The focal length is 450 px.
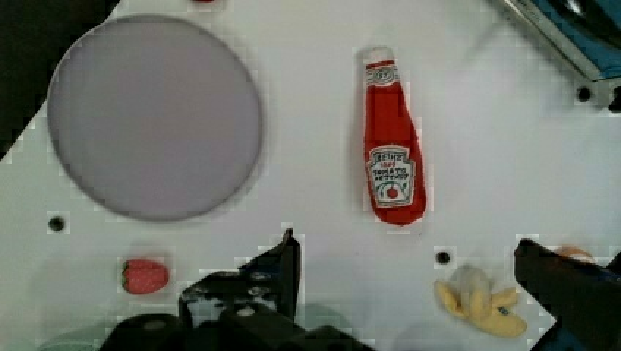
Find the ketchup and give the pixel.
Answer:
(390, 149)

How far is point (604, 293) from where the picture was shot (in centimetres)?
12.0

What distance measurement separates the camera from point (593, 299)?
12.5 centimetres

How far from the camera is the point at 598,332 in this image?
123 mm

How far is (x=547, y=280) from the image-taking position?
0.150 meters

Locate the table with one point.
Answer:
[476, 132]

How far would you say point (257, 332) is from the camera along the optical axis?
9.2 cm

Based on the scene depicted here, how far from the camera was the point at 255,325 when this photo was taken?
9.5 centimetres

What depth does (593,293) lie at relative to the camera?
0.410 ft
